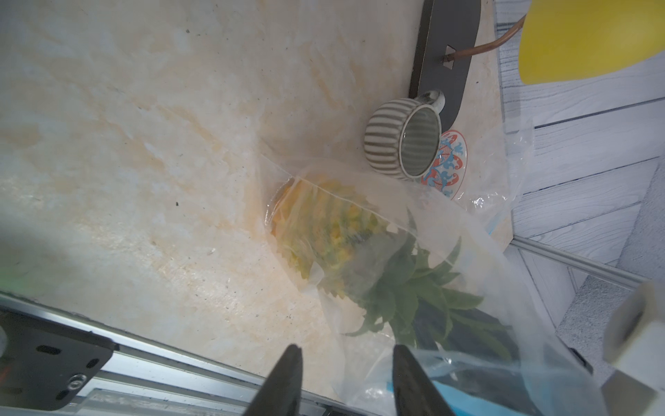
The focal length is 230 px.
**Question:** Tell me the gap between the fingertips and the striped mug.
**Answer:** 24.4 centimetres

